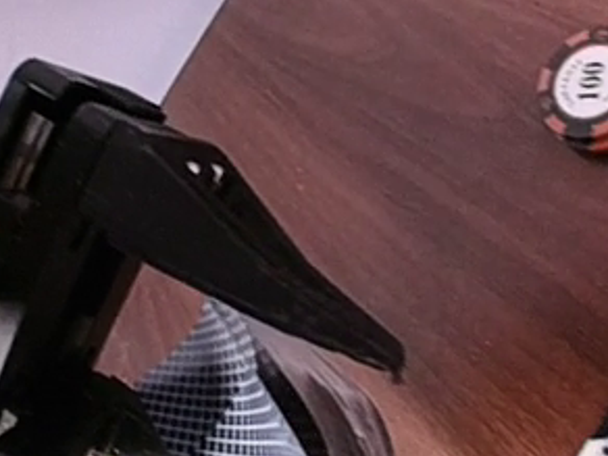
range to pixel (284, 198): 0.320 m
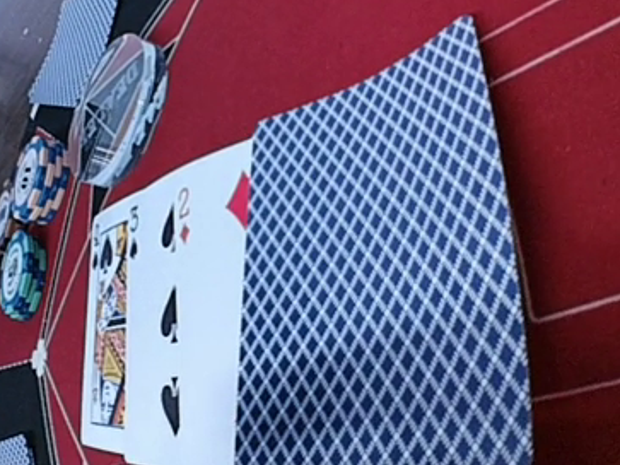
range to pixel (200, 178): 0.156 m
